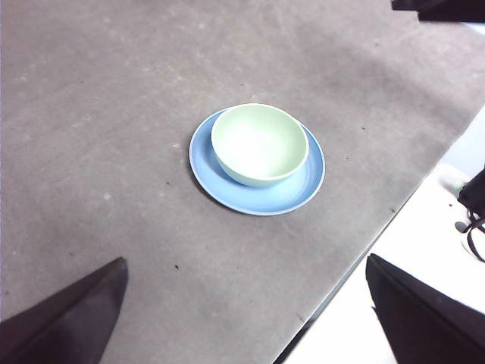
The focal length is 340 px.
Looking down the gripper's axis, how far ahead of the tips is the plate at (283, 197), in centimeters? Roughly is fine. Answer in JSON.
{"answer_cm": 34}
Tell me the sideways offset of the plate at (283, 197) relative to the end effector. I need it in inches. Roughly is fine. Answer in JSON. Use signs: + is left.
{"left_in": -2}
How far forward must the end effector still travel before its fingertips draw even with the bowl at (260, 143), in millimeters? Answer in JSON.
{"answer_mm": 420}
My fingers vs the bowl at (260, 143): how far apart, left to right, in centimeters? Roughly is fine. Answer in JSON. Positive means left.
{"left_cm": -2}
